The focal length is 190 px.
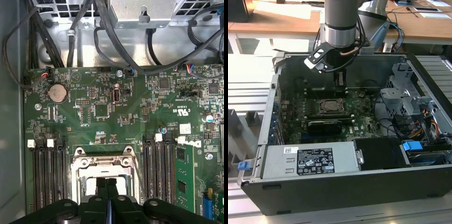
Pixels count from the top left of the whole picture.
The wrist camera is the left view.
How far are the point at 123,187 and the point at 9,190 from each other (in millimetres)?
116

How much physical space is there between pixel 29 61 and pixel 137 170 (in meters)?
0.179

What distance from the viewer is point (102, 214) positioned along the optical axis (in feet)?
0.304

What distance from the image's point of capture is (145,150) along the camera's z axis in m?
0.212

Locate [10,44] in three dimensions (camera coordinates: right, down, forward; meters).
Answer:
(-0.102, -0.069, 0.179)

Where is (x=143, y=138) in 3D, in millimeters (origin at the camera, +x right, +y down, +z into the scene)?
(36, 30, 214)

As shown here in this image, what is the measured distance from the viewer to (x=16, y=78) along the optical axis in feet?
0.625

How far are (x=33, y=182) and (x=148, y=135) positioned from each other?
13.9 cm

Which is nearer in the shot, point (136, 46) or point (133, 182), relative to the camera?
point (133, 182)

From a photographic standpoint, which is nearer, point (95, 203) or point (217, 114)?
point (95, 203)

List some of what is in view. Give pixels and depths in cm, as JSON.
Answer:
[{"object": "green circuit board", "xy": [102, 107], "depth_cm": 21.2}]

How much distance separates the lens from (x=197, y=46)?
216 mm

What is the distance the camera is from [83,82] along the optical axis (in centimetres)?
21.1

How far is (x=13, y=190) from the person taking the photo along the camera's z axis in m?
0.176

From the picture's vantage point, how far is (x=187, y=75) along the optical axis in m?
0.223

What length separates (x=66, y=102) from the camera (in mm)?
208

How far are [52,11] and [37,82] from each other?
0.274 feet

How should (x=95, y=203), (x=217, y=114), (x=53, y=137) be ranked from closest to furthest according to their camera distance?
(x=95, y=203), (x=53, y=137), (x=217, y=114)
